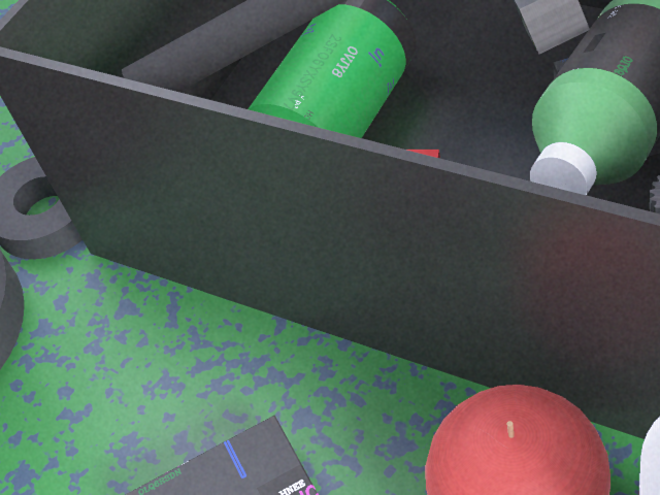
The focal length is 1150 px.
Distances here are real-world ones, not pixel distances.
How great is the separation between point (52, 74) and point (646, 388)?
32.2cm

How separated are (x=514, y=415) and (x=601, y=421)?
3.56 inches

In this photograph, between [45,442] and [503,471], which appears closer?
[503,471]

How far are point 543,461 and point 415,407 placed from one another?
0.124 metres

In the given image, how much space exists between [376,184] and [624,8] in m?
0.210

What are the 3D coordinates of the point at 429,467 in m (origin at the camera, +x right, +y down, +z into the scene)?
(0.045, 0.100, 0.520)

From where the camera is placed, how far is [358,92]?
2.245ft

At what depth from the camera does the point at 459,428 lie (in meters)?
0.511

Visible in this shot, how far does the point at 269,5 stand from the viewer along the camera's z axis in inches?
23.23

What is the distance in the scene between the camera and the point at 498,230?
0.489 metres

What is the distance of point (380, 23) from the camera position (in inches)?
27.72

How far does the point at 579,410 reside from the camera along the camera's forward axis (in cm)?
52.0

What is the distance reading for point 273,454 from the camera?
57.2 cm

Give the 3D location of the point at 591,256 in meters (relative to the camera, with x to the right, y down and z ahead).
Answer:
(0.108, 0.004, 0.472)

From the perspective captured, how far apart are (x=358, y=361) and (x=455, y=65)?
23.1 cm

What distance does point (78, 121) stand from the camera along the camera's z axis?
0.591 m

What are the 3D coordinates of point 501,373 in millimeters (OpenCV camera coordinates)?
(88, 64, 585)

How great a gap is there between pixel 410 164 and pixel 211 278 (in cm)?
21.2

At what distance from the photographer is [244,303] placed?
0.665 metres
